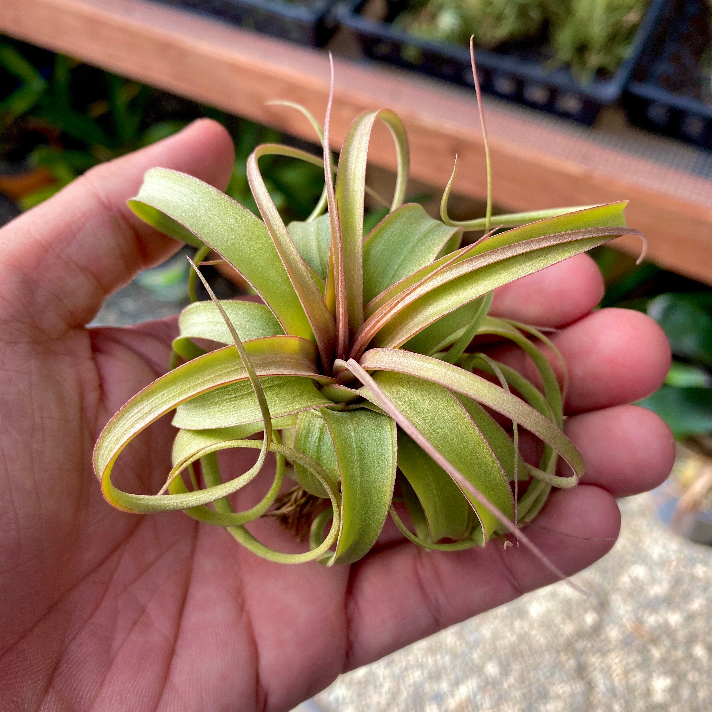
(1) width of the tillandsia plant near column 354, row 363?
[A] 89 millimetres [B] 149 millimetres
Solution: [A]
(2) how far apart the green curled leaf near column 476, row 394 and the tillandsia plant near column 354, row 363
[A] 13 millimetres [B] 43 millimetres [C] 23 millimetres
Solution: [C]
